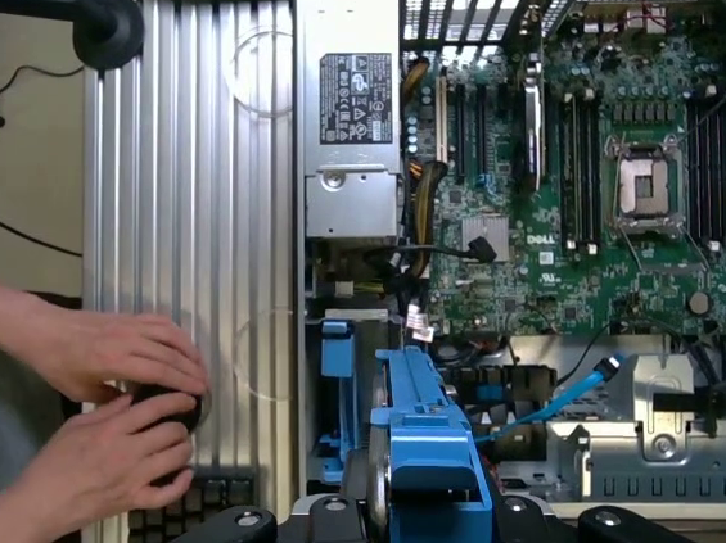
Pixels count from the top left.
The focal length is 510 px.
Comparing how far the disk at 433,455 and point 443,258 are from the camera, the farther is point 443,258.
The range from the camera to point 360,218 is 13.8 inches.
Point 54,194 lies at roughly 57.2 inches from the camera.
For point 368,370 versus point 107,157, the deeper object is point 107,157.
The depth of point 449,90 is 19.3 inches.
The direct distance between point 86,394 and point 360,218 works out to 12.6 inches.
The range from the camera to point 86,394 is 18.6 inches.
